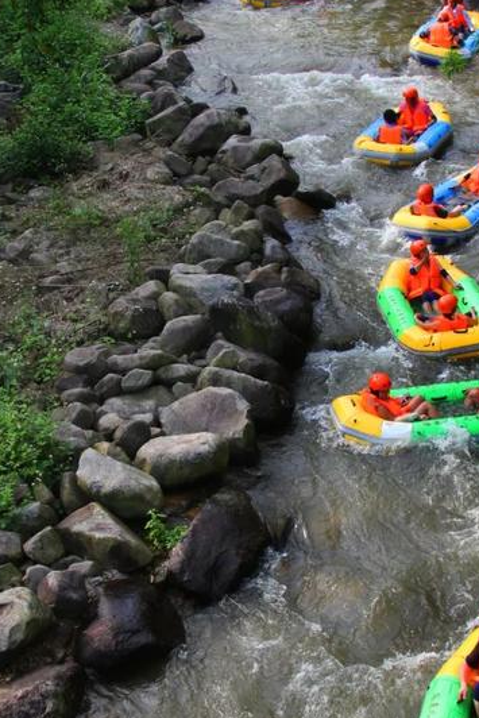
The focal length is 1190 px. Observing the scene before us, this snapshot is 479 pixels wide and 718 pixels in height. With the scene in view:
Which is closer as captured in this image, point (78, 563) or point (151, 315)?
point (78, 563)

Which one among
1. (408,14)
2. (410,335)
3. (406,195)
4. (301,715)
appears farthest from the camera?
(408,14)

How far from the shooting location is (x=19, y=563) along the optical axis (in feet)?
29.7

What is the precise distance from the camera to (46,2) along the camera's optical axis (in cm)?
1682

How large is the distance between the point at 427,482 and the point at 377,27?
35.4ft

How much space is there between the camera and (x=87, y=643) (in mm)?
8406

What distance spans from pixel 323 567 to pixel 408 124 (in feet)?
24.8

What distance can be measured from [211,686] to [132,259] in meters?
5.54

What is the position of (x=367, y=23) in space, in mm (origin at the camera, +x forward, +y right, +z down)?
(18977, 2026, -5294)

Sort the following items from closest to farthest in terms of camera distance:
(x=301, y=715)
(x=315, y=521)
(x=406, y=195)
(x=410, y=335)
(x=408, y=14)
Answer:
(x=301, y=715) < (x=315, y=521) < (x=410, y=335) < (x=406, y=195) < (x=408, y=14)

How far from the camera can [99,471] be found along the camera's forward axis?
31.3ft

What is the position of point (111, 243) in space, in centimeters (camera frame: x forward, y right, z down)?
(1304, -140, -126)

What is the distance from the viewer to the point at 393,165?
14.9 metres

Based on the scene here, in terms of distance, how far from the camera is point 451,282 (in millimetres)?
12101

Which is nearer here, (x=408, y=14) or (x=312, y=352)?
(x=312, y=352)

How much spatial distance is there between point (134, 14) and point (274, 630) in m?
13.4

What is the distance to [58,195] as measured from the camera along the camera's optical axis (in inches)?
553

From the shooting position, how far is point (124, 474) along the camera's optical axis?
9.50 m

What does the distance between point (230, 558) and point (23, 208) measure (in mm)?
6330

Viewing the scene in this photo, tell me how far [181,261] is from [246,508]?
4012 mm

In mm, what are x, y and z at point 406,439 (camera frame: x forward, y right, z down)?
(10255, 1444, 694)

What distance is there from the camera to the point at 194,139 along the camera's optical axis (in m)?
14.9
